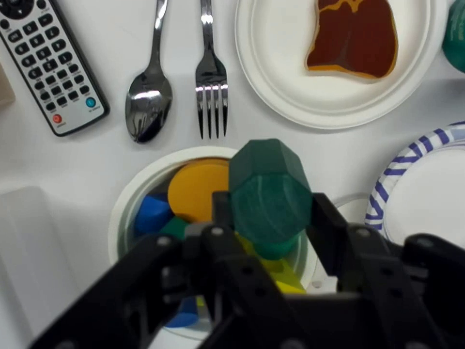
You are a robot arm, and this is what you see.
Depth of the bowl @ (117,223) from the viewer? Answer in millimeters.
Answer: 256 mm.
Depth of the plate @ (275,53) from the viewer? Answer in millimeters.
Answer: 275 mm.
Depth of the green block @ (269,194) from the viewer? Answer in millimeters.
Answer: 154 mm.
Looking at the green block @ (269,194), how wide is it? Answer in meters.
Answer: 0.035 m.
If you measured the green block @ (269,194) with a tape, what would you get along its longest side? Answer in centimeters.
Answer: 5.2 cm.
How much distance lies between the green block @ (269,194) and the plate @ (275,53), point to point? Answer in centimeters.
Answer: 16.0 cm.
